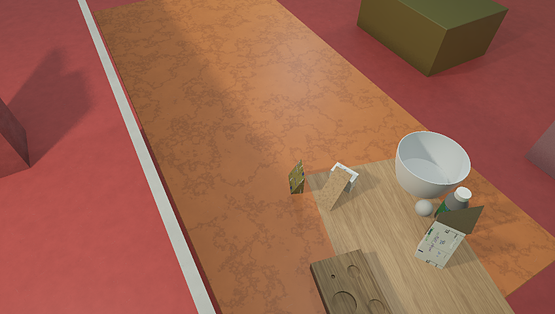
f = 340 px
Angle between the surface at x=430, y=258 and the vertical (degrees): 16
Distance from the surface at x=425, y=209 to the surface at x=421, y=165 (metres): 0.165
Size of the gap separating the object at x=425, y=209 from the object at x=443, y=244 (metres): 0.067
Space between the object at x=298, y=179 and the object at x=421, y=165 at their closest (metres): 0.227
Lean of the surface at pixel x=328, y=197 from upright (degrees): 57
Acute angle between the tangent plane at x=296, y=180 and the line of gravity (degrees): 26
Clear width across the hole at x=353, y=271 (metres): 0.026
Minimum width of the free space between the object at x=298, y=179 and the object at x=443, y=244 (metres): 0.282
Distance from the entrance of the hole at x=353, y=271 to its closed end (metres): 0.005
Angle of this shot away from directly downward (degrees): 40
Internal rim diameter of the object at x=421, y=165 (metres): 0.163
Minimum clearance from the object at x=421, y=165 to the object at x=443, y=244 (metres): 0.111
